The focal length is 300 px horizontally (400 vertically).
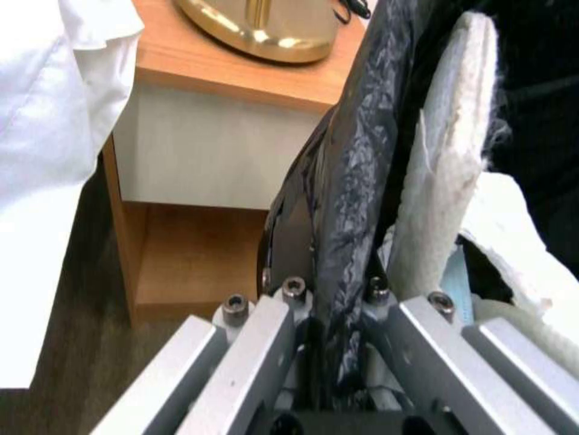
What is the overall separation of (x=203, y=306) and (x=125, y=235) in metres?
0.209

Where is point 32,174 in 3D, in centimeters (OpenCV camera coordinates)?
(-12.1, -1.4, 13.8)

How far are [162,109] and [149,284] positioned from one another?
0.339 metres

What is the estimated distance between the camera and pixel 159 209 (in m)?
0.670

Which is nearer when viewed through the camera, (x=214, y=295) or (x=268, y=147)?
(x=268, y=147)

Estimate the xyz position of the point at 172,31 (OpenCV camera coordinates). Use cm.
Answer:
(-13.6, -16.0, 34.0)

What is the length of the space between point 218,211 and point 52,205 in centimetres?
56.3

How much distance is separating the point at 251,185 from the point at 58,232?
0.277 m

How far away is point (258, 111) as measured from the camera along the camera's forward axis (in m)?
0.349

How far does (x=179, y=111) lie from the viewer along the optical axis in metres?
0.333

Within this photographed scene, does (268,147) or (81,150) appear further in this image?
(268,147)

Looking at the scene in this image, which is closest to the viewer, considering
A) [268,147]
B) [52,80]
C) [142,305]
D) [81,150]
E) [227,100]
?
[52,80]

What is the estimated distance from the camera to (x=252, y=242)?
2.274 feet

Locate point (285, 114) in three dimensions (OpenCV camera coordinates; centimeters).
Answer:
(-0.4, -9.1, 35.8)

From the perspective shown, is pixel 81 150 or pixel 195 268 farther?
pixel 195 268

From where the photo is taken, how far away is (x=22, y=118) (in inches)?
4.87

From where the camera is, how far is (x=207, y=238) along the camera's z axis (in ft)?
2.184

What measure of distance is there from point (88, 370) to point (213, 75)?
1.600 ft

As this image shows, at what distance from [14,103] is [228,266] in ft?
1.763

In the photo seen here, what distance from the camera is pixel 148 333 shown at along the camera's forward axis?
0.597 metres

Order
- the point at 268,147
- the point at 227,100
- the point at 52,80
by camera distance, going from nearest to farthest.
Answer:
the point at 52,80 → the point at 227,100 → the point at 268,147

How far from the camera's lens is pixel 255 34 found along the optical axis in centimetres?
34.1

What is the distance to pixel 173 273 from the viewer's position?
600mm
